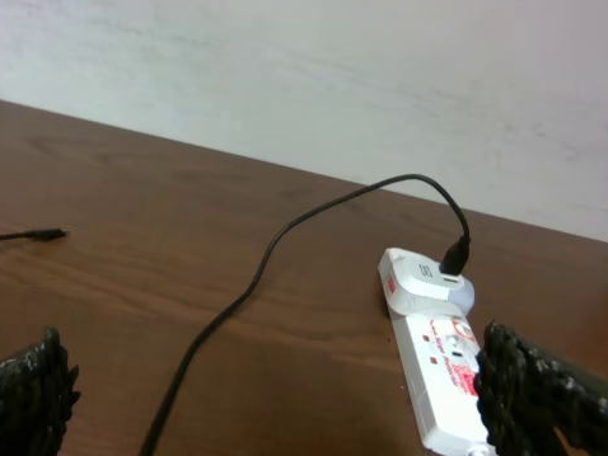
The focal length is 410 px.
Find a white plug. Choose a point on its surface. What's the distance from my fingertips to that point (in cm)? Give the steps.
Where the fingertips would meet: pixel (266, 376), depth ≈ 9.5 cm
White plug: pixel (430, 296), depth ≈ 33.9 cm
Ahead = object depth - fingertip depth = 33.9 - 9.5 = 24.4 cm
Right of the fingertips ≈ 13.5 cm
Down from the fingertips ≈ 2.4 cm
Total distance = sqrt(ahead^2 + right^2 + down^2) = sqrt(24.4^2 + 13.5^2 + 2.4^2) = 28.0 cm
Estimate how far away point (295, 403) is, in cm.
28.0
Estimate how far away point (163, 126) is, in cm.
60.4
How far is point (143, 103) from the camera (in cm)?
59.0
